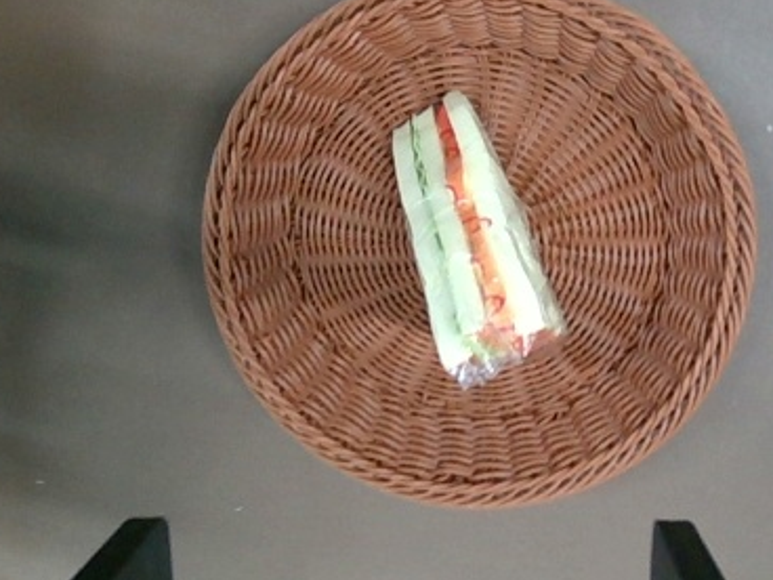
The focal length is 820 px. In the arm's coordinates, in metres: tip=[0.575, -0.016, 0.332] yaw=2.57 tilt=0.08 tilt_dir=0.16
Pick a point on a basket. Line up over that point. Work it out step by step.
Basket: pixel (620, 152)
Going straight down, the gripper lands at: (477, 280)
Error right in the image: about 0.075 m
Error up in the image: about 0.050 m
Image right, in the arm's axes = (cos(yaw), sin(yaw)) = (cos(2.57), sin(2.57)) = (-0.841, 0.541)
Image up, in the arm's axes = (-sin(yaw), cos(yaw)) = (-0.541, -0.841)
Move = error right * image right + error up * image up = 0.075 * (-0.841, 0.541) + 0.050 * (-0.541, -0.841) = (-0.090, -0.001) m
Target = tip + move = (0.575, -0.016) + (-0.090, -0.001) = (0.485, -0.017) m
Length of the move = sqrt((-0.090)^2 + (-0.001)^2) = 0.090 m
Lined up before moving (within 0.02 m)? 0.090 >= 0.02, so no
